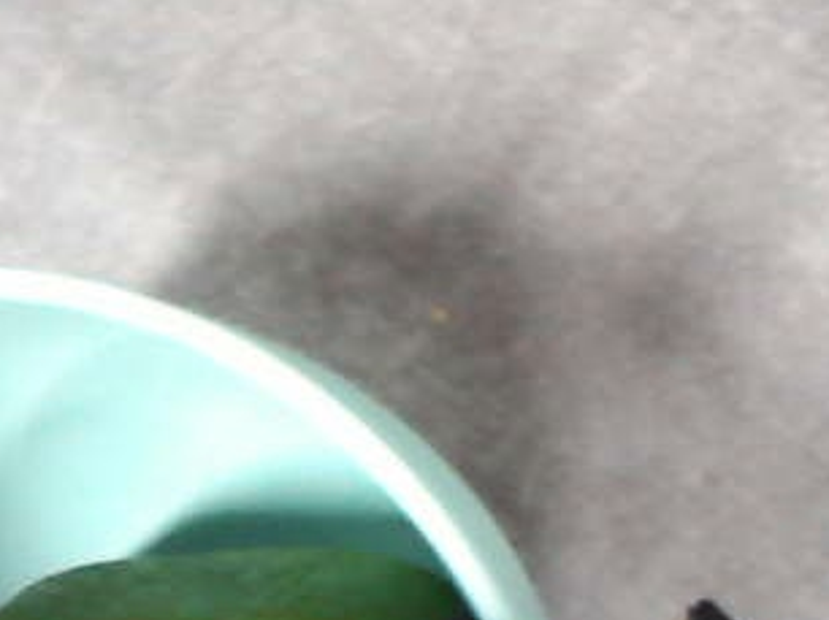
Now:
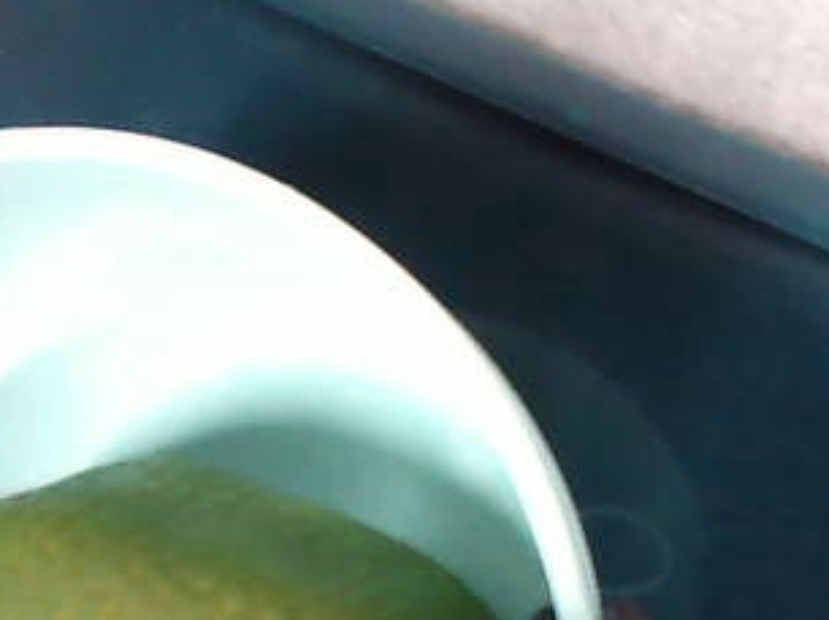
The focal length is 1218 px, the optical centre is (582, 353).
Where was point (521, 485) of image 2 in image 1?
moved
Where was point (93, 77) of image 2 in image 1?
out of view
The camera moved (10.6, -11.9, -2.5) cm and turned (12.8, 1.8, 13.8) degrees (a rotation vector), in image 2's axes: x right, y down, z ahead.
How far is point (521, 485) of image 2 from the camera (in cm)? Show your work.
Match in image 1: it moved, so can't triangulate
Estimated depth: about 11.2 cm
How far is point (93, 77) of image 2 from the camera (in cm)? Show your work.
Match in image 1: out of view, so can't triangulate
Estimated depth: about 20.0 cm
